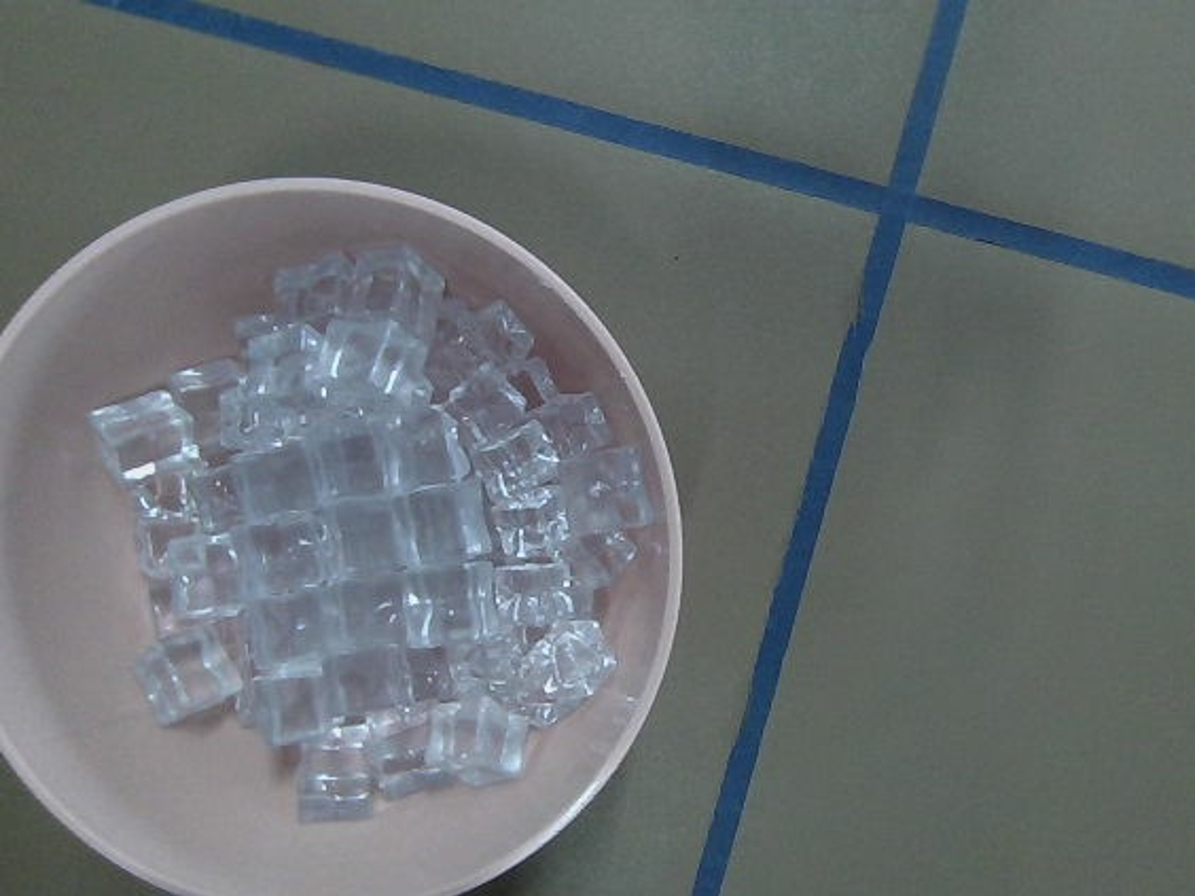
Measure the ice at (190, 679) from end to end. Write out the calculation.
Physical size ≈ 2.6 cm
Edge pixels: (169, 635), (204, 708)
Size in the image = √((204 - 169)² + (708 - 635)²) = 81 px
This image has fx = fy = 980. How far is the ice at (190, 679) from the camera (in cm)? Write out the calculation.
Depth = focal length × physical size / size in the image = 980 × 2.6 / 81 = 31.5 cm
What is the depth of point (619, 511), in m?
0.298
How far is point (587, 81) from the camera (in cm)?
35.1
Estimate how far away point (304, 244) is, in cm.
28.8
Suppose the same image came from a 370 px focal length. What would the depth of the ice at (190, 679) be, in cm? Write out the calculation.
Depth = focal length × physical size / size in the image = 370 × 2.6 / 81 = 11.9 cm
